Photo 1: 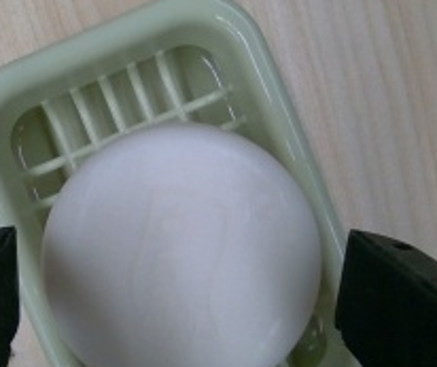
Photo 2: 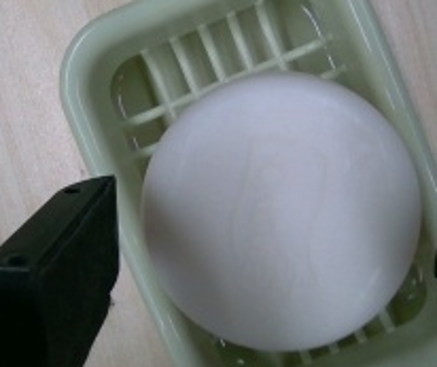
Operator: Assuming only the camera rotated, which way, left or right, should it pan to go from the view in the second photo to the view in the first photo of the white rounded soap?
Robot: right
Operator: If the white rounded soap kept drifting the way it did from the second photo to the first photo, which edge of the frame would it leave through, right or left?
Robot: left
